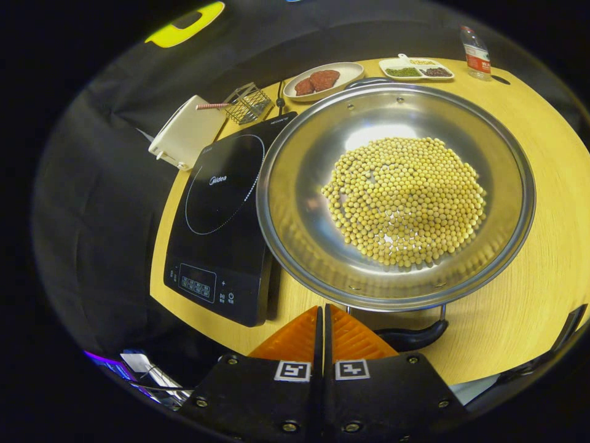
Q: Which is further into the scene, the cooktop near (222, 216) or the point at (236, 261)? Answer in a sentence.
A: The cooktop near (222, 216) is more distant.
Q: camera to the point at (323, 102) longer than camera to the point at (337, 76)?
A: No
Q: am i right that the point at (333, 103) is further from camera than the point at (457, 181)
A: Yes
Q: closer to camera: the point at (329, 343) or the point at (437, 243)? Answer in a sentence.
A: The nearer one is the point at (329, 343).
